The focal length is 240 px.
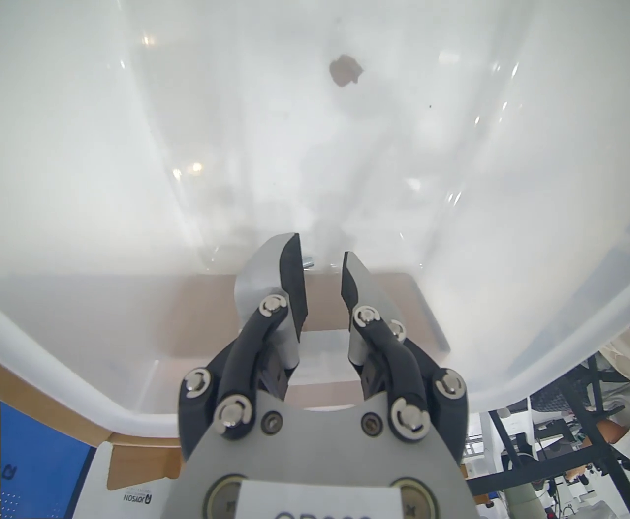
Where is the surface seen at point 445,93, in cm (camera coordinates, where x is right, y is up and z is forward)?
(6.4, 8.1, 10.9)

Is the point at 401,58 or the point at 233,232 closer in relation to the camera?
the point at 401,58

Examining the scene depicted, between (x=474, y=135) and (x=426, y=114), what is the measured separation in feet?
0.109

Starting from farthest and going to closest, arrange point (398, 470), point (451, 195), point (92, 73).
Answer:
1. point (451, 195)
2. point (92, 73)
3. point (398, 470)

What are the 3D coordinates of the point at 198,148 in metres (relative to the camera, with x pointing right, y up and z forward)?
(-0.057, 0.056, 0.115)

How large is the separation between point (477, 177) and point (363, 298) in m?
0.110

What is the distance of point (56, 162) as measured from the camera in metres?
0.091

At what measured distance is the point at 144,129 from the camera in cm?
10.6

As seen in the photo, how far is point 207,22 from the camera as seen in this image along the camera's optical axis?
0.085 metres

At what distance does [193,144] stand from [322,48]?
0.073m

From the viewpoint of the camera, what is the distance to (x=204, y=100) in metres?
0.102

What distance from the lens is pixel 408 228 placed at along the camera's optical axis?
0.527 feet

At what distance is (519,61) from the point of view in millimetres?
101

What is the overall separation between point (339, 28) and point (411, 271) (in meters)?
0.158

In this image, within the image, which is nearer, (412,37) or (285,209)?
(412,37)

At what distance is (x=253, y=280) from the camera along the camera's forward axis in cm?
10.6

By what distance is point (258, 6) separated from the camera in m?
0.083

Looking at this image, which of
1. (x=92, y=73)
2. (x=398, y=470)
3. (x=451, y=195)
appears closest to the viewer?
(x=398, y=470)

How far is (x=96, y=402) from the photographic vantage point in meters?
0.087

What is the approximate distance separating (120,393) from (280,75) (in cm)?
15.5

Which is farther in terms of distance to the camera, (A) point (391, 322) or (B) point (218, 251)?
(B) point (218, 251)

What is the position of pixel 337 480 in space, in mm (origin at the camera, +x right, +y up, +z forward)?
(5, -47, 49)

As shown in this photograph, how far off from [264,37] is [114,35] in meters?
0.059
